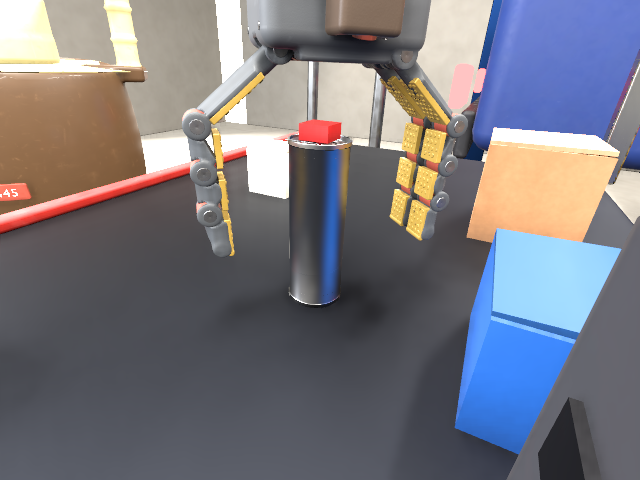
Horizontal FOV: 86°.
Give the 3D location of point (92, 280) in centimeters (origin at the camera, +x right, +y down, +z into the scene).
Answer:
(-18.4, 3.3, 27.6)

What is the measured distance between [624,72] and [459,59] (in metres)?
4.359

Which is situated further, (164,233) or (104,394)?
(164,233)

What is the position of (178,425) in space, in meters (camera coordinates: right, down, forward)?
(-0.070, 0.092, 0.169)

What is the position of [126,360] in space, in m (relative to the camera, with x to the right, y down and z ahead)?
(-0.116, 0.072, 0.204)

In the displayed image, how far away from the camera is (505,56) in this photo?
1198 millimetres

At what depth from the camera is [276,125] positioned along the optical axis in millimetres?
6506

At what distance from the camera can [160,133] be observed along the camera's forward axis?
5654 millimetres

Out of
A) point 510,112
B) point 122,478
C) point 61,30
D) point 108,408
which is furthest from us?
point 61,30

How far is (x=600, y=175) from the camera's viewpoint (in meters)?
0.299

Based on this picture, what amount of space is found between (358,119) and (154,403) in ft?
19.780

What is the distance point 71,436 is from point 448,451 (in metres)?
0.180

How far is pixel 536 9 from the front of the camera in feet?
3.639

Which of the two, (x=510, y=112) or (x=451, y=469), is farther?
(x=510, y=112)

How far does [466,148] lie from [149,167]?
3.533 meters

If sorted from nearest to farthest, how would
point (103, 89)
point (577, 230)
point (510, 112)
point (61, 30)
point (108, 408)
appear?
point (108, 408)
point (577, 230)
point (103, 89)
point (510, 112)
point (61, 30)

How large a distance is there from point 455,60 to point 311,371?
5.663m

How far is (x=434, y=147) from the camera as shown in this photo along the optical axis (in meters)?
0.227

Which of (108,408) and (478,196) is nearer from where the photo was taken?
(108,408)

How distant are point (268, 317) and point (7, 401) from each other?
0.475 feet

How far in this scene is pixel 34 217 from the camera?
360mm

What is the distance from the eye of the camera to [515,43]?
1.167 meters

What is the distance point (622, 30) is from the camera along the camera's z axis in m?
1.043
